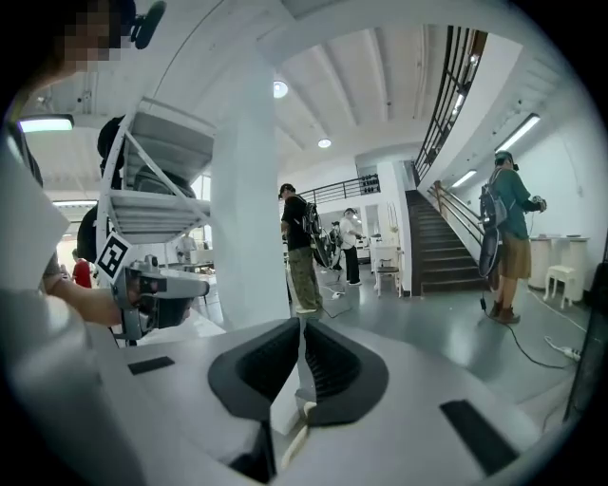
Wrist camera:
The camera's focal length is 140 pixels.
From where this photo was taken, how far away is the spot at pixel (x=241, y=228)?
=> 1.7 feet
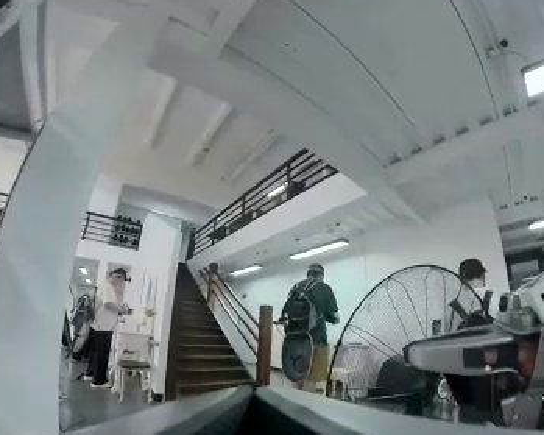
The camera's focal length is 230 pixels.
From where this photo was taken, how far away is the spot at pixel (x=356, y=275)?
=> 13.0 feet
